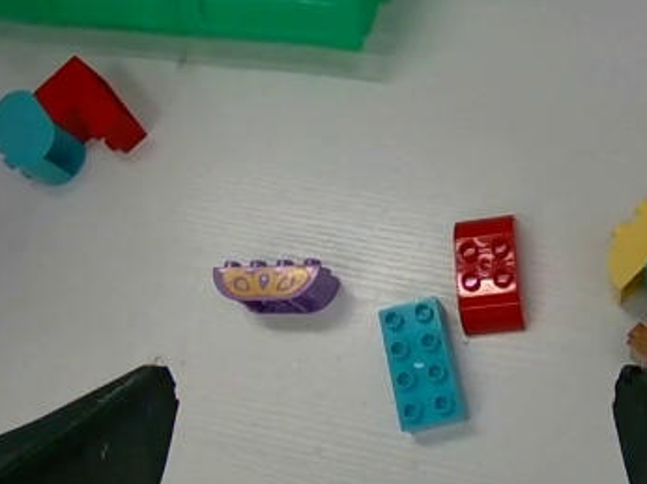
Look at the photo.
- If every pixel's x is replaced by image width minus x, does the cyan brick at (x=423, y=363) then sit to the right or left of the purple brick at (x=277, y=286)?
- left
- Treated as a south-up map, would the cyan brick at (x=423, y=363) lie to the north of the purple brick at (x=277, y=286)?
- yes
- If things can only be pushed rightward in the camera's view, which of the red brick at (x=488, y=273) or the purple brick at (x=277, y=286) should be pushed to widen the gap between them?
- the red brick
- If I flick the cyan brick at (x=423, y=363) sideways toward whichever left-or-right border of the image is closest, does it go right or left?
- right
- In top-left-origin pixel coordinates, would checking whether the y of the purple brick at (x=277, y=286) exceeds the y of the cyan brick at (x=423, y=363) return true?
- no
